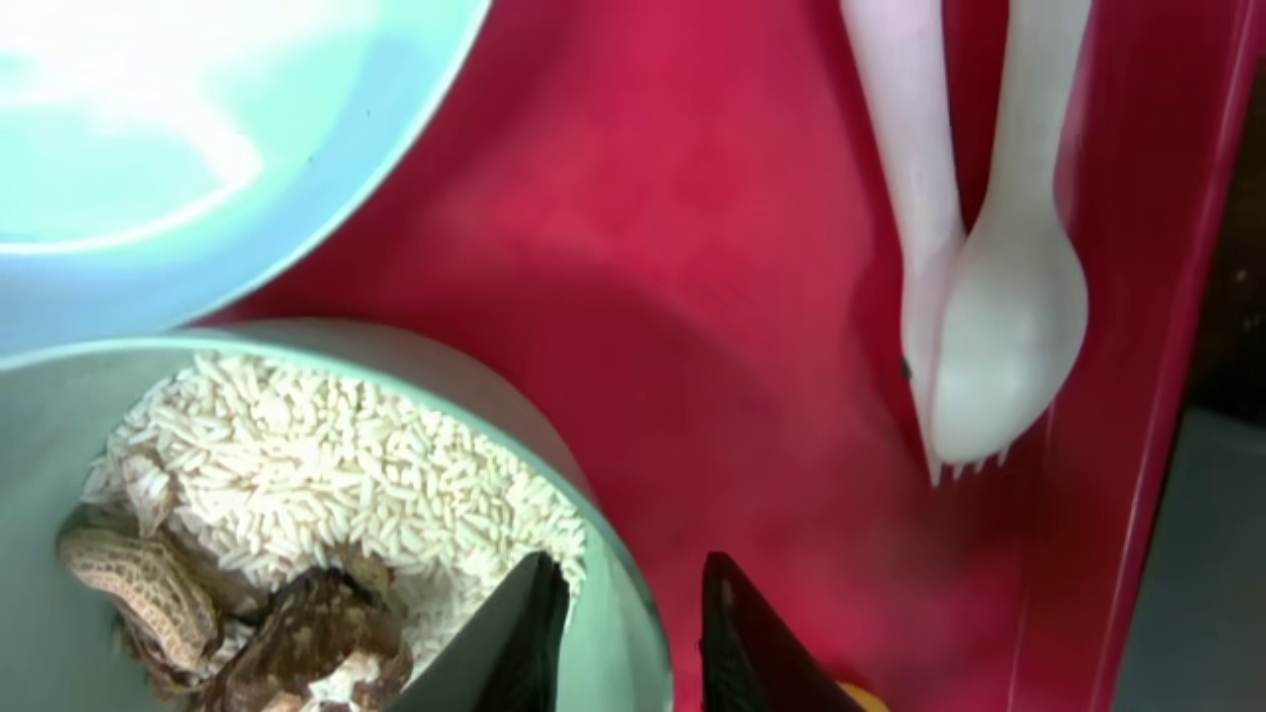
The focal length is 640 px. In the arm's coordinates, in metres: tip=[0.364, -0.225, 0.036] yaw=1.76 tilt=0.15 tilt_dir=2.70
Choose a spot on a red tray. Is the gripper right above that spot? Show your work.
Red tray: pixel (622, 230)
Going straight down, the gripper lands at: (613, 456)
Gap right in the picture ≈ 0.001 m
Gap up in the picture ≈ 0.047 m
Picture right, in the arm's axes = (cos(yaw), sin(yaw)) = (cos(1.76), sin(1.76)) = (-0.188, 0.982)
Picture up, in the arm's axes = (-sin(yaw), cos(yaw)) = (-0.982, -0.188)
Move = gap right · picture right + gap up · picture up = 0.001 · (-0.188, 0.982) + 0.047 · (-0.982, -0.188) = (-0.046, -0.008) m
New position = tip + move = (0.364, -0.225) + (-0.046, -0.008) = (0.318, -0.233) m
Length of the move = √((-0.046)² + (-0.008)²) = 0.047 m
Lined up (within 0.02 m)? 0.047 ≥ 0.02, so no
